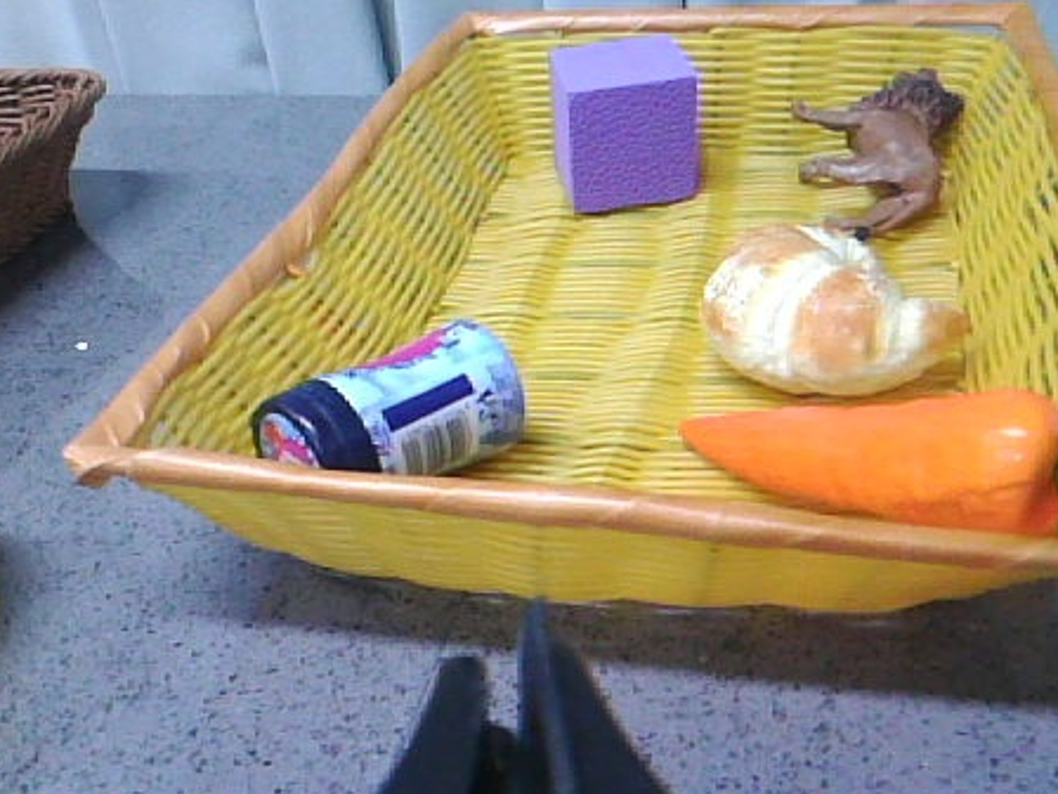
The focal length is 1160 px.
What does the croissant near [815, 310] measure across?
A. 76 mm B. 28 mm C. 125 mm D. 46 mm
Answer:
A.
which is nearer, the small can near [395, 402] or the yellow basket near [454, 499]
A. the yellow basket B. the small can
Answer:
A.
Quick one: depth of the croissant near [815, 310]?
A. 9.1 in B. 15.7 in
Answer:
B.
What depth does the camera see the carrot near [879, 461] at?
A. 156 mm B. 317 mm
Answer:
B.
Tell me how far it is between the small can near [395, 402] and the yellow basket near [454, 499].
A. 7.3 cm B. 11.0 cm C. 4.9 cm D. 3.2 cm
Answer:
A.
